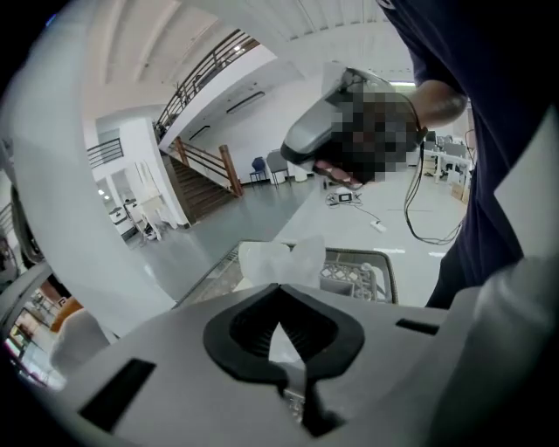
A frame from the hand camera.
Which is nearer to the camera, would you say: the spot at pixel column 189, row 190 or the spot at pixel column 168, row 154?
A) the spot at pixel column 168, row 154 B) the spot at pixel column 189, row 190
B) the spot at pixel column 189, row 190
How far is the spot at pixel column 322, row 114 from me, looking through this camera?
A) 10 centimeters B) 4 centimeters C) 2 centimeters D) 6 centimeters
A) 10 centimeters
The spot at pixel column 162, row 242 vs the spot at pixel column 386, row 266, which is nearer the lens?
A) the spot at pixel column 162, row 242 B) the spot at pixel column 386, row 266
B) the spot at pixel column 386, row 266
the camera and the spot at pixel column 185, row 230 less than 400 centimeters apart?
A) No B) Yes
B) Yes
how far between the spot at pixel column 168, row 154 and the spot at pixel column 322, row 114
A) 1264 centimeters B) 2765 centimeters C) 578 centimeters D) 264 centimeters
C) 578 centimeters
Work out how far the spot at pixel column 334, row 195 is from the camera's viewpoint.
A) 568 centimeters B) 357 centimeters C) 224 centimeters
C) 224 centimeters
